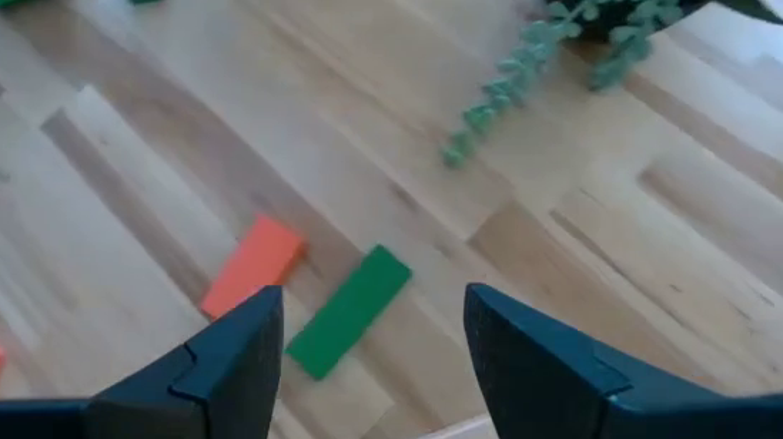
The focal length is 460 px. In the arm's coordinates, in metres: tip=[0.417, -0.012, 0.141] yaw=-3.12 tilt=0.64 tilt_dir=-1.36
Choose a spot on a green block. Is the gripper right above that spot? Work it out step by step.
Green block: pixel (331, 334)
Going straight down, the gripper lands at: (395, 328)
Gap right in the image ≈ -0.033 m
Gap up in the image ≈ -0.002 m
Image right, in the arm's axes = (cos(yaw), sin(yaw)) = (cos(-3.12), sin(-3.12)) = (-1.000, -0.022)
Image up, in the arm's axes = (-sin(yaw), cos(yaw)) = (0.022, -1.000)
Move = gap right * image right + gap up * image up = -0.033 * (-1.000, -0.022) + (-0.002) * (0.022, -1.000) = (0.033, 0.003) m
Target = tip + move = (0.417, -0.012) + (0.033, 0.003) = (0.450, -0.009) m
Length of the move = sqrt(0.033^2 + 0.003^2) = 0.033 m
Lined up (within 0.02 m)? 0.033 >= 0.02, so no
